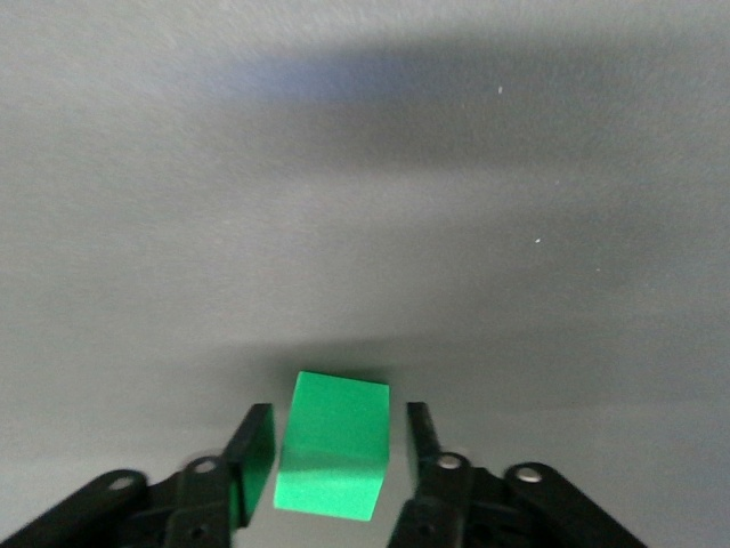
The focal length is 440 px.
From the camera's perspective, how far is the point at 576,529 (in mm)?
89

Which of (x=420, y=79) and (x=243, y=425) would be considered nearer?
(x=420, y=79)

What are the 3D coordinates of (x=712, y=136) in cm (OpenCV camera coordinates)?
(9.4, -3.9, 12.0)

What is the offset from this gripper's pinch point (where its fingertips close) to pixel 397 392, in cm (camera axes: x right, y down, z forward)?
(2.1, -1.9, 0.5)

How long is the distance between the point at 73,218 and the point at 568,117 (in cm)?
15.1

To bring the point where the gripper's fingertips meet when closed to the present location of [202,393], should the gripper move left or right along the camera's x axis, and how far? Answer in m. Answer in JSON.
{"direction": "left", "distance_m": 0.055}

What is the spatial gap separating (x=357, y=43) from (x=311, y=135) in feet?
0.086

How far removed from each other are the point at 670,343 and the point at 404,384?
9.5 centimetres

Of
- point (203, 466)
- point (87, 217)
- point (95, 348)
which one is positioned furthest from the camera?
point (95, 348)

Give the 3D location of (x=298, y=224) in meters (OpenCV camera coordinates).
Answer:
(-0.022, -0.017, 0.137)

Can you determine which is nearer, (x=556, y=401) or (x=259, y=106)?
(x=259, y=106)

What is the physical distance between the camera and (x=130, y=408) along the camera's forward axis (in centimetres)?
17.8

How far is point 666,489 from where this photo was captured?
0.626 ft

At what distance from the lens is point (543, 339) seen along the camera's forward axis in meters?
0.155

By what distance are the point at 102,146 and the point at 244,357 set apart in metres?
0.083

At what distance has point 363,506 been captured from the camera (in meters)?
0.146

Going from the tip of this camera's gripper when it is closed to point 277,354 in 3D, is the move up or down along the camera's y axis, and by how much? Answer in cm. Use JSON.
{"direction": "up", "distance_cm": 3.5}

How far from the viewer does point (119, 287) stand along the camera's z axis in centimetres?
15.0

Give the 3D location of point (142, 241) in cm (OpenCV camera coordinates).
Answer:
(-7.3, -1.2, 14.1)

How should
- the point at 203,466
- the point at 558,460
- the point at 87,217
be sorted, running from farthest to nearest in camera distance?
the point at 558,460, the point at 87,217, the point at 203,466

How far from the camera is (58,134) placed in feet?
0.412

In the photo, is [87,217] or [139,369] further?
[139,369]

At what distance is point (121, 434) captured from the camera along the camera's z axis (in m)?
0.186

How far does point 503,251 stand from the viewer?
139 millimetres

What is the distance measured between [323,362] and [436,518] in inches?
3.29

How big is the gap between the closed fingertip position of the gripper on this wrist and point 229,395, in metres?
0.048

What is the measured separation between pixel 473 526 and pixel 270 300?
91 millimetres
